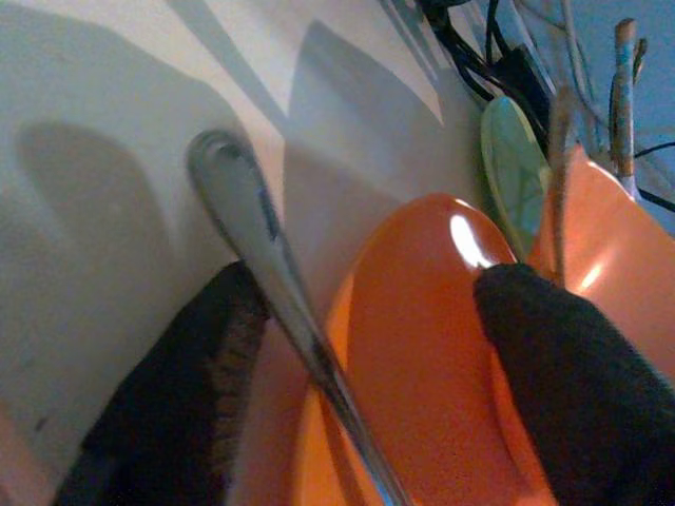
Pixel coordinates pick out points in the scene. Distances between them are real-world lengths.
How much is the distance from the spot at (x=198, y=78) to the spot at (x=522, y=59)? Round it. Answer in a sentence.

A straight line from the spot at (x=198, y=78) to the spot at (x=522, y=59) would be 39 cm long.

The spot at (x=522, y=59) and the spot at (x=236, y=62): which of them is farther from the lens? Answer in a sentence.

Looking at the spot at (x=522, y=59) and the spot at (x=236, y=62), the one further back is the spot at (x=522, y=59).

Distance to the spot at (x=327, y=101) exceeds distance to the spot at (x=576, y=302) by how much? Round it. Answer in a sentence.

The extra depth of the spot at (x=327, y=101) over the spot at (x=576, y=302) is 10 cm.

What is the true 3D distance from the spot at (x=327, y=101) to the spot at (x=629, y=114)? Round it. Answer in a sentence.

Taking depth into account, the spot at (x=327, y=101) and the spot at (x=629, y=114) are 17 cm apart.

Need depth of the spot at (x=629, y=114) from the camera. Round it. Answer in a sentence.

The distance from the camera to the spot at (x=629, y=114) comes out to 23 cm.

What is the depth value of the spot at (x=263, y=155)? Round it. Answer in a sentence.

The photo places the spot at (x=263, y=155) at a depth of 13 cm.

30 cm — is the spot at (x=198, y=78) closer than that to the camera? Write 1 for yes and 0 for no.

1

